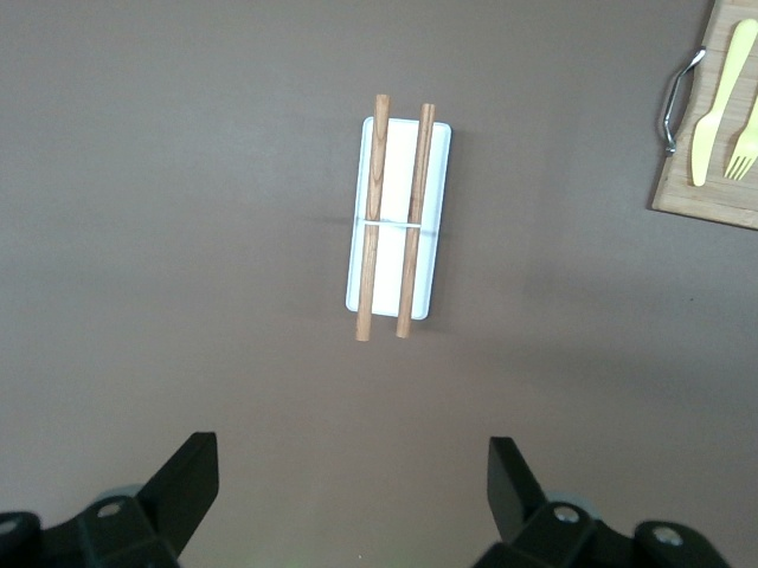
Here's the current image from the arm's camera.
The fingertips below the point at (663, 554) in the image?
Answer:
no
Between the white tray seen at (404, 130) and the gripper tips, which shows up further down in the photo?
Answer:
the gripper tips
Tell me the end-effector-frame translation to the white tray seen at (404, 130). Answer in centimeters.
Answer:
right: 3.5; up: 21.4; forward: 39.4
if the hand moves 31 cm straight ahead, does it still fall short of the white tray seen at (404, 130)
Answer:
yes
